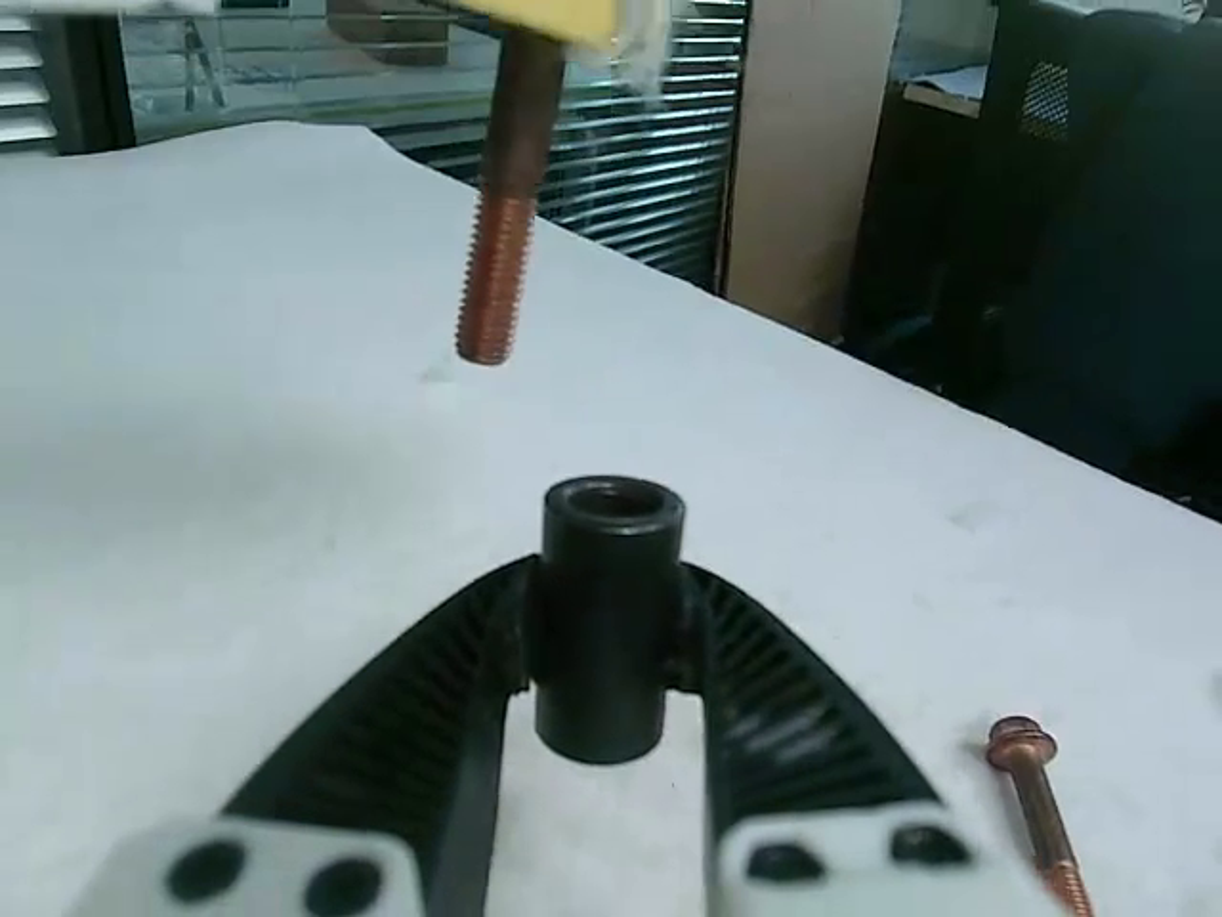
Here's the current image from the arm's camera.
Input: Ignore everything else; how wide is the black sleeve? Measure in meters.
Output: 0.022 m
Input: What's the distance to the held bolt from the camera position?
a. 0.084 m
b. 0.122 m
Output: b.
